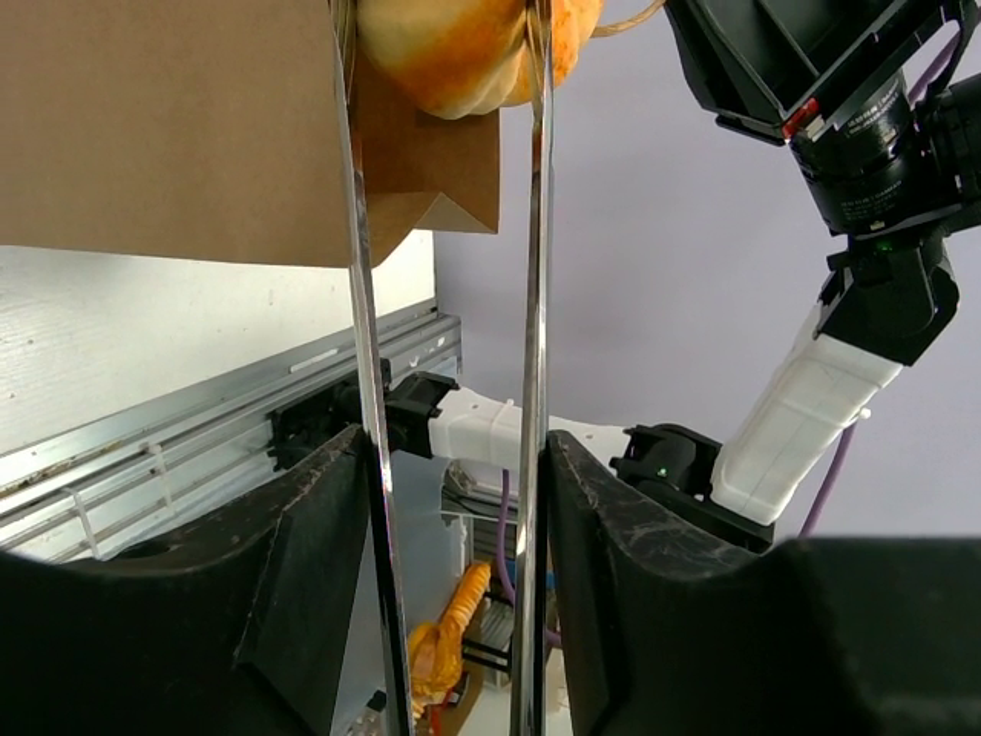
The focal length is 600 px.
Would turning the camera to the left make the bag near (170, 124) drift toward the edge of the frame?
No

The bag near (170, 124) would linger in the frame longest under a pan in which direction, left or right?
Left

